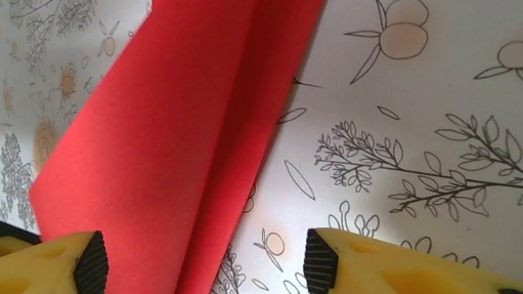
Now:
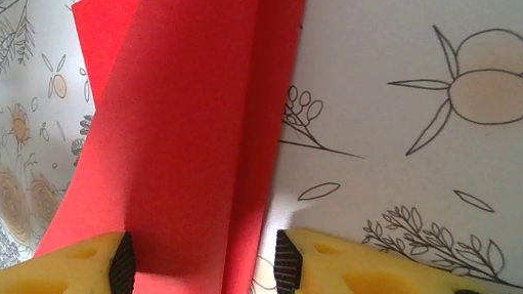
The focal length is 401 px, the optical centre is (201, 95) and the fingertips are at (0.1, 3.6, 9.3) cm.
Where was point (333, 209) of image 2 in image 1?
[299, 128]
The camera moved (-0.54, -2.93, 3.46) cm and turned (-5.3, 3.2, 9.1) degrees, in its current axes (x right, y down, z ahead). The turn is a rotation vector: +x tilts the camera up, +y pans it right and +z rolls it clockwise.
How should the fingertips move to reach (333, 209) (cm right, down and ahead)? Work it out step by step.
Match in image 1: (299, 128)
Lens distortion: small
With the camera's turn undone = (299, 128) rotated by (5.3, -3.2, -9.1) degrees = (276, 77)
Parallax in y = 77 - 209 = -132 px
Pixels from centre = 77 - 95 = -18 px
Depth = (focal length * move down - pixels from centre * move ahead) / parallax = (401 * (-2.93) - (-18) * 3.46) / (-132) = (-1174.93 - (-62.28)) / (-132) = -1112.65 / (-132) = 8.4 cm
Right of the camera = (x - centre x) * depth / focal length = (333 - 201) * 8.4 / 401 = 2.8 cm
Down from the camera = (y - centre y) * depth / focal length = (209 - 95) * 8.4 / 401 = 2.4 cm
Offset = (right, down, depth) - fingertips = (2.8, 2.4, 8.4) - (0.1, 3.6, 9.3) = (2.7, -1.2, -0.9) cm
Is that point where the fingertips would close? maybe
